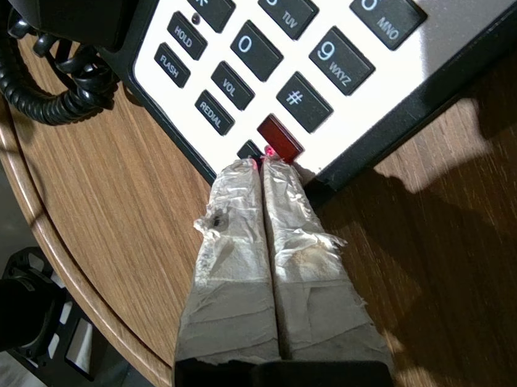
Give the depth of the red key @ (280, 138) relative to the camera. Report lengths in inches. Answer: 4.8 inches
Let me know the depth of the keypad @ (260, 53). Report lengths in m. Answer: 0.114 meters
